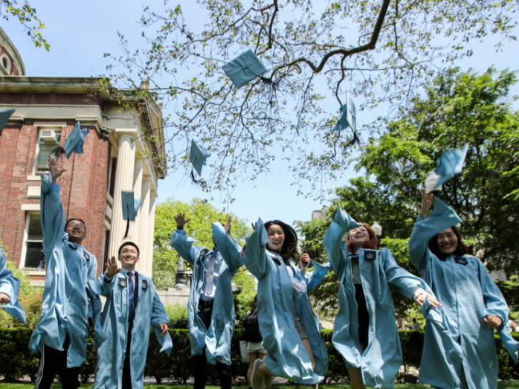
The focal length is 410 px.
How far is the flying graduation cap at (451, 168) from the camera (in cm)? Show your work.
Opposite edges: (467, 143), (435, 189)
Actual span ~ 46.9 cm
Apparent span = sqrt((467 - 435)**2 + (189 - 143)**2) = 56 px
Depth = focal length * actual span / apparent span = 410 * 46.9 / 56 = 343.4 cm
